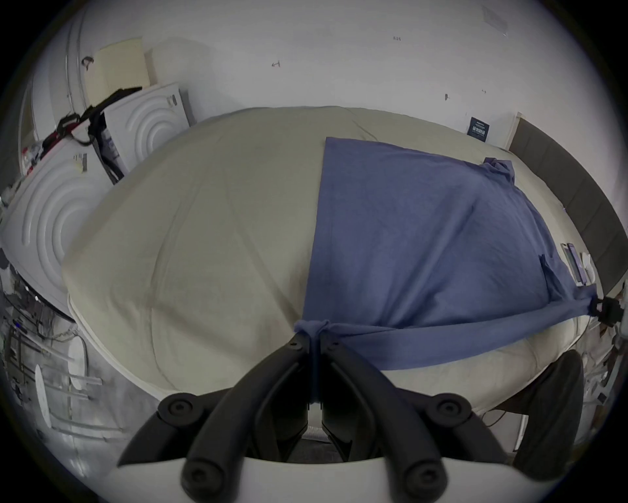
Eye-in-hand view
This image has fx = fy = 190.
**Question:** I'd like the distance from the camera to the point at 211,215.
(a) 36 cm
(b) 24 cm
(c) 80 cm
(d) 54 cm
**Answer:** b

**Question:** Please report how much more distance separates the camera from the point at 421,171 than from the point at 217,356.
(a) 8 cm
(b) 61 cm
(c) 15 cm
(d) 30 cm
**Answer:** c

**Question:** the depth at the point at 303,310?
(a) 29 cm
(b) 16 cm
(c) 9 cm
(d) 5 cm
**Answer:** b

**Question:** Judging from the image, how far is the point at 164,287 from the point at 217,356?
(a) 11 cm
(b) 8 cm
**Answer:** a

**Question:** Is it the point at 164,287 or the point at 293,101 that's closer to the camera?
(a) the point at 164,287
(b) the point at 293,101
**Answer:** a

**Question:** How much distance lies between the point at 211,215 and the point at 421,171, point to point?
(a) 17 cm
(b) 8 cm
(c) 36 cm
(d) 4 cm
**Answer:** c

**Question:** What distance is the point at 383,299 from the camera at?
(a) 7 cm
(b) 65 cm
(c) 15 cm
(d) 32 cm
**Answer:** c

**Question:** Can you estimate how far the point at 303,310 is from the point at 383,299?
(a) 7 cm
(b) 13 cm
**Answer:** a

